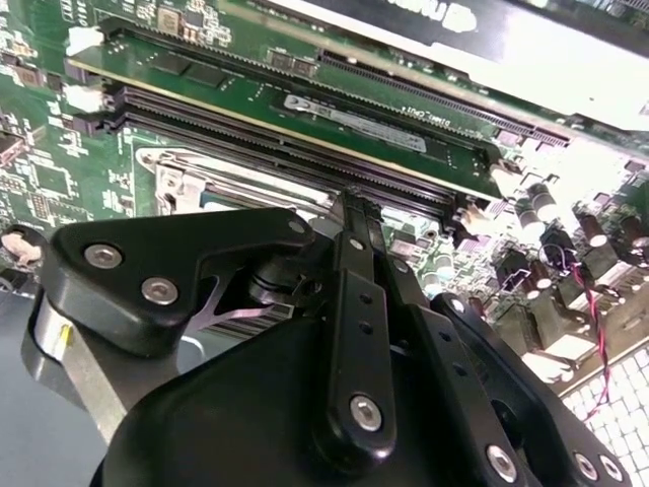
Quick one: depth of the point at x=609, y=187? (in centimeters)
15.3
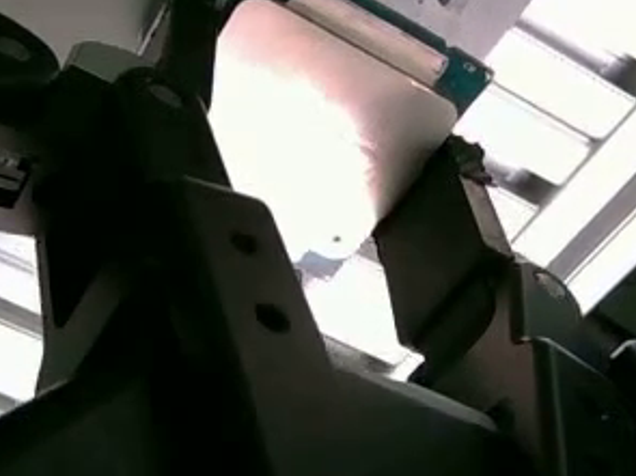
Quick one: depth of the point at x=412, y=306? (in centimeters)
14.1
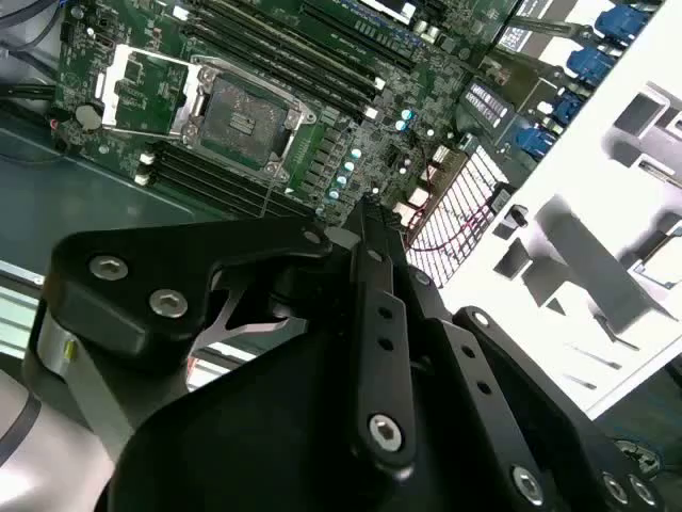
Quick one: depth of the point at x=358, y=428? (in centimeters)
6.1
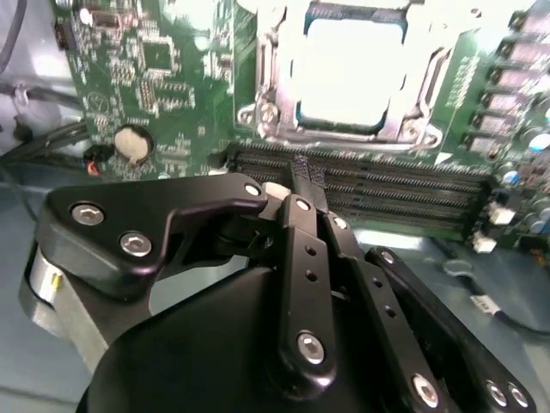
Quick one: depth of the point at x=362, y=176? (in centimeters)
18.7
